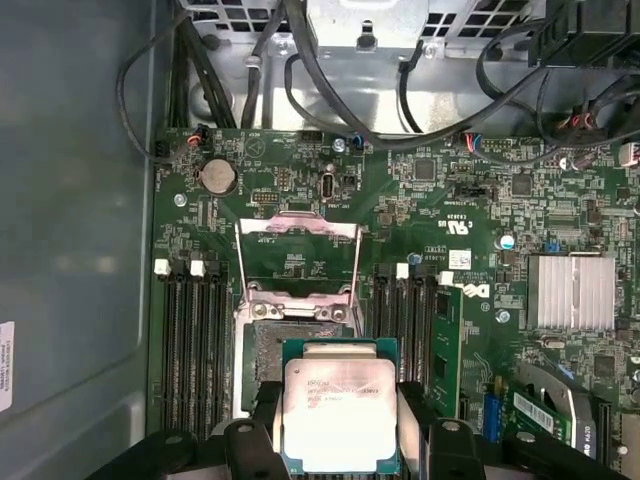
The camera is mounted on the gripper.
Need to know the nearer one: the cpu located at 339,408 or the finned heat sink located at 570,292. the cpu
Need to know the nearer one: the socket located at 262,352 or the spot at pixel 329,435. the spot at pixel 329,435
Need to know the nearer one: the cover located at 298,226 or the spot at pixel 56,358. the spot at pixel 56,358
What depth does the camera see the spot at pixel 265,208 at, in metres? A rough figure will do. 0.24 m
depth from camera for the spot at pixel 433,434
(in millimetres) 105 mm
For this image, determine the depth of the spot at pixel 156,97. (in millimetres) 240 mm
